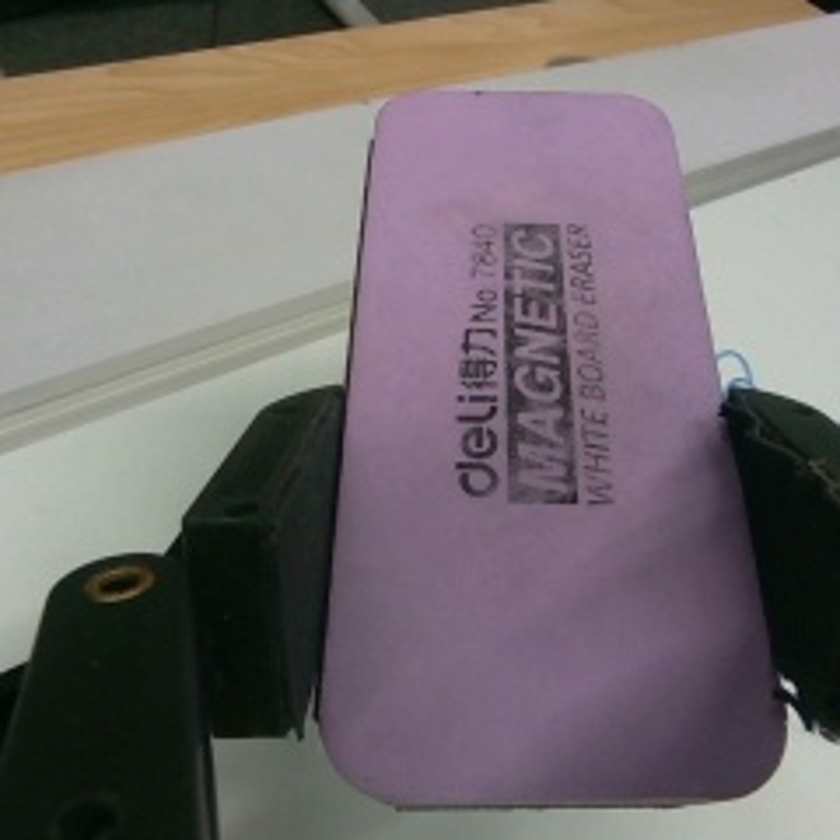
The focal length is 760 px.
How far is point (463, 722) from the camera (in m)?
0.08
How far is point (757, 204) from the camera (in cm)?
31.3
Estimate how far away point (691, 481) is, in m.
0.09
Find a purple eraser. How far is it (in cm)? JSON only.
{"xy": [551, 677], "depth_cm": 7.7}
